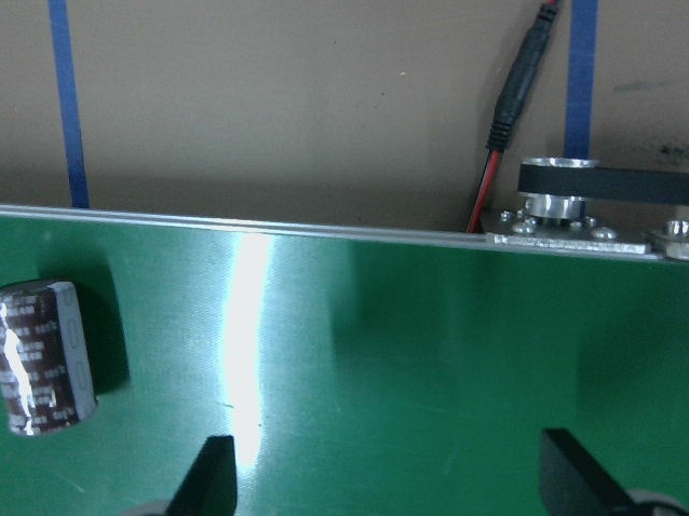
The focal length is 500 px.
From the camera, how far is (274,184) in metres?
0.239

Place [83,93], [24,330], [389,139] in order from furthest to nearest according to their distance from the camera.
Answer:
1. [83,93]
2. [389,139]
3. [24,330]

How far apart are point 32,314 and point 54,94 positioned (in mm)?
134

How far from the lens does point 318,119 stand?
228 mm

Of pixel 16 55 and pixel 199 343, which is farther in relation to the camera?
pixel 16 55

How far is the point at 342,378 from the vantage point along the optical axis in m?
0.179

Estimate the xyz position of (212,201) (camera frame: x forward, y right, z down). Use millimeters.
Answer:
(247, -65, -28)

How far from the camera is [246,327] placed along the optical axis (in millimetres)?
183

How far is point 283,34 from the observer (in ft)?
0.735

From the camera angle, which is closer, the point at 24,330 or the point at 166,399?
the point at 24,330

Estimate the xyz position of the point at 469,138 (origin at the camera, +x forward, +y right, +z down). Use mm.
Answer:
(216, 54, -52)

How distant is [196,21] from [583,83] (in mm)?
174

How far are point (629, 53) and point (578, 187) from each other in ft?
0.242

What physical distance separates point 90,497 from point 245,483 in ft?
0.244

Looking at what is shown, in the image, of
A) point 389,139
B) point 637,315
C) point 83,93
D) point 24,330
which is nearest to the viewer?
point 637,315

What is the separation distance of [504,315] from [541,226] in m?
0.037

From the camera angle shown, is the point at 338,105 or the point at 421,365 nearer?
the point at 421,365

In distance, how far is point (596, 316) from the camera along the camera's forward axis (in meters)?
0.155

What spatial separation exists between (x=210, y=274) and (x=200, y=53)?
0.116m

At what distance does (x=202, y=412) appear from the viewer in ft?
0.640

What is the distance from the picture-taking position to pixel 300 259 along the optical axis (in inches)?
6.81

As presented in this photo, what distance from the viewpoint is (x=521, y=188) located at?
0.181 meters

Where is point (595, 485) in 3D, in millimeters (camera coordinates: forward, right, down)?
(113, 57, 52)
